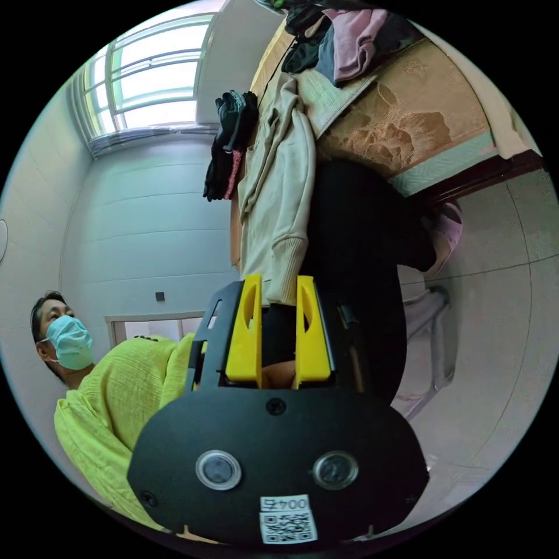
1. How far is the spot at pixel <212, 189> from where the picture was taken (centimetres)? Format: JSON
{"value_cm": 92}
2. Of the spot at pixel <187, 225> and the spot at pixel <367, 195>, which has the smaller depth? Format: JSON
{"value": "spot at pixel <367, 195>"}
3. Which has more distance from the camera: the spot at pixel <365, 409> or the spot at pixel <166, 259>? Format: JSON
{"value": "spot at pixel <166, 259>"}
